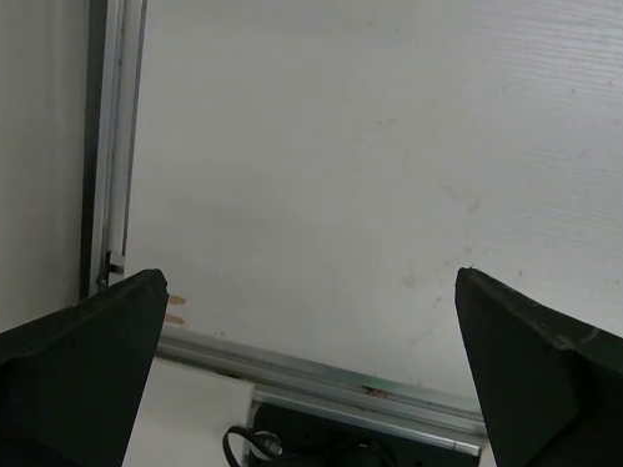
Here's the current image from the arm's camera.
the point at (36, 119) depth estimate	419mm
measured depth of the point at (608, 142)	340mm
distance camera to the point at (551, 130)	346mm
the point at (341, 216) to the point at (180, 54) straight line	182mm
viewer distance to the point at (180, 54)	387mm
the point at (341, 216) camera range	392mm
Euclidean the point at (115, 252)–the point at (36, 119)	132mm
